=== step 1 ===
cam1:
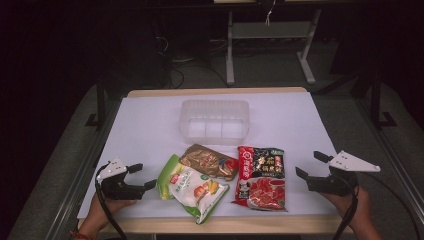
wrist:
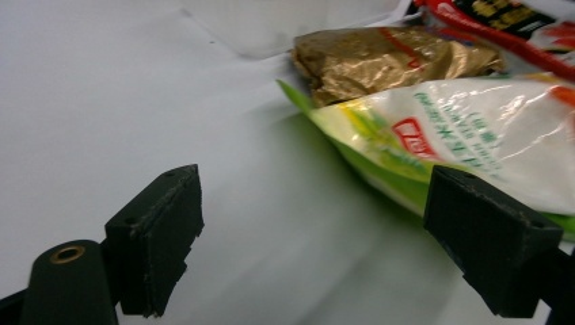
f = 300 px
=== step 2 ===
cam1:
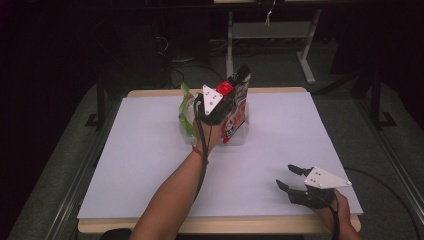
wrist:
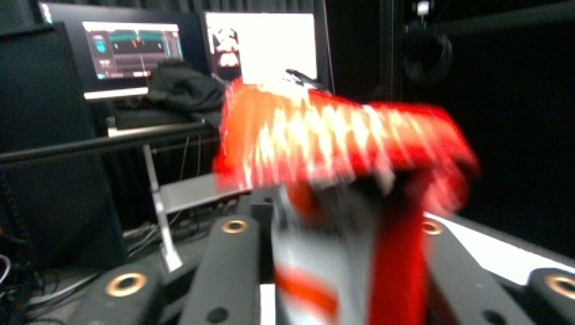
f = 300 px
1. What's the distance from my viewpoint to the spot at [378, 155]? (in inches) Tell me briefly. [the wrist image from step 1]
About 6.1 inches.
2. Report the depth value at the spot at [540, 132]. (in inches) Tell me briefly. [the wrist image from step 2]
Estimated at 38.3 inches.
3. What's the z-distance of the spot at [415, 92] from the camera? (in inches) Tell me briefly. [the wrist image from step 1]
Around 7.0 inches.
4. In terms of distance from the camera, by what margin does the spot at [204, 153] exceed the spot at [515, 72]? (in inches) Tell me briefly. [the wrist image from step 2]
About 29.4 inches.
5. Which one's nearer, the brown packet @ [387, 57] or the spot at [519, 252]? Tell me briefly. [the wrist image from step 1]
Going with the spot at [519, 252].
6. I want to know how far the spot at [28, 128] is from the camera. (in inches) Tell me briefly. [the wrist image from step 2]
It's 43.3 inches away.
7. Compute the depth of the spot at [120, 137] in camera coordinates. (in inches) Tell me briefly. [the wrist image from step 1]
That's 7.1 inches.
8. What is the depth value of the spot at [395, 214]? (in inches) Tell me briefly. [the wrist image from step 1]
Looks like 6.5 inches.
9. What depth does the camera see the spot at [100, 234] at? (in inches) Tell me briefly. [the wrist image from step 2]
47.7 inches, roughly.
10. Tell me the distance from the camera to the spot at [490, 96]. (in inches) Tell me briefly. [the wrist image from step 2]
It's 42.6 inches away.
